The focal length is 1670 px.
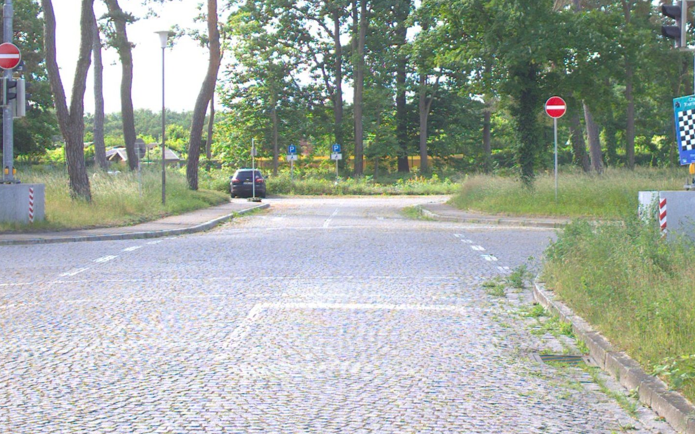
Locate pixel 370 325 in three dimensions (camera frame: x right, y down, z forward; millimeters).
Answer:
(218, 1018, 15747)

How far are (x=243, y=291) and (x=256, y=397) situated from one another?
30.1ft

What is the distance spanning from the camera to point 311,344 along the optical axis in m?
14.0

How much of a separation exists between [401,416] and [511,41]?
41006 mm

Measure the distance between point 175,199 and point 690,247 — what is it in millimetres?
34209

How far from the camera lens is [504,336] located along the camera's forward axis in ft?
49.6

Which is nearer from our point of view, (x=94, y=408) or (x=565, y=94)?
(x=94, y=408)

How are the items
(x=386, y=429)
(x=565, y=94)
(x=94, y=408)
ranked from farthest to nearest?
1. (x=565, y=94)
2. (x=94, y=408)
3. (x=386, y=429)

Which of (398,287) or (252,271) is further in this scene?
(252,271)

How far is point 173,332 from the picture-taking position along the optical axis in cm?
1511

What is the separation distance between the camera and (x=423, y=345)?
1421 centimetres

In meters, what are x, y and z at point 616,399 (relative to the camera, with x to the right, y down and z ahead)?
(1.89, 1.27, 11.73)

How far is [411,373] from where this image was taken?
1216 centimetres

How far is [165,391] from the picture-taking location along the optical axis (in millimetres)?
11067

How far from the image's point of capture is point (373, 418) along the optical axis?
33.1 feet

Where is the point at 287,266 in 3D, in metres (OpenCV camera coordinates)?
(-0.88, 0.72, 24.50)

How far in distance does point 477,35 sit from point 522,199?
18.3 feet

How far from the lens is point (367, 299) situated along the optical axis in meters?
18.6

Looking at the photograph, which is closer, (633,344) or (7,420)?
(7,420)

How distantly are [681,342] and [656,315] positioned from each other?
121 cm

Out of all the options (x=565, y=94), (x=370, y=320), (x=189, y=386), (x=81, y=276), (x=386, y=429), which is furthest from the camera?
(x=565, y=94)

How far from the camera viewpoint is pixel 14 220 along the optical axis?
37.4m

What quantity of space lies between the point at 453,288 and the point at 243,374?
29.2ft
